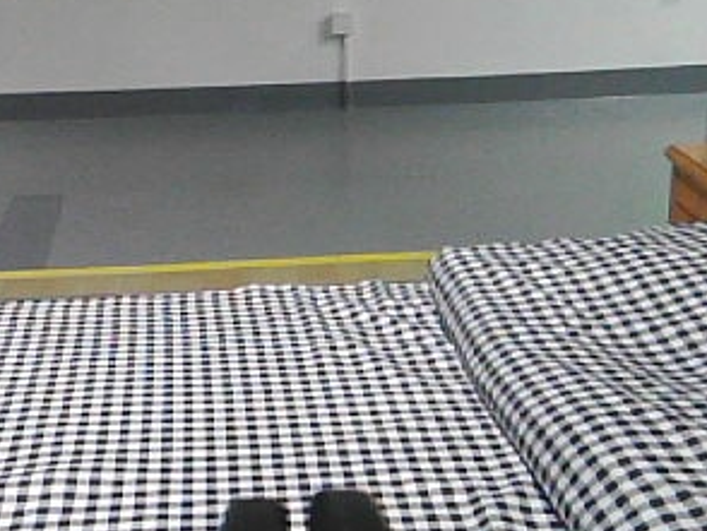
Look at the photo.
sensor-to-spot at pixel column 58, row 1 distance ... 15.1 ft
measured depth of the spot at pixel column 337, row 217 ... 11.5 ft
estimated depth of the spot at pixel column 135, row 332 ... 4.5 ft
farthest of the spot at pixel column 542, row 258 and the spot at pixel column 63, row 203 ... the spot at pixel column 63, row 203
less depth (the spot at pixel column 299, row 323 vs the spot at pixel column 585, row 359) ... the spot at pixel column 585, row 359
